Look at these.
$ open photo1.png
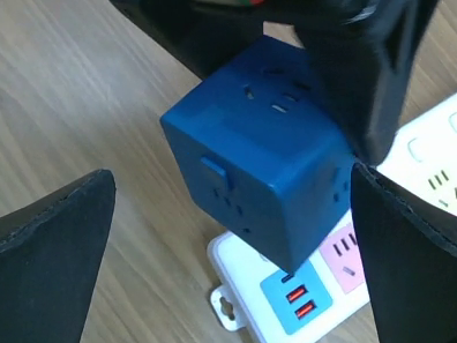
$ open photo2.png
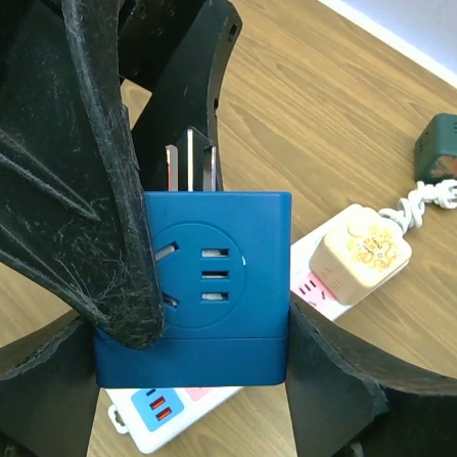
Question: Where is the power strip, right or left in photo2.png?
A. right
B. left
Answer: B

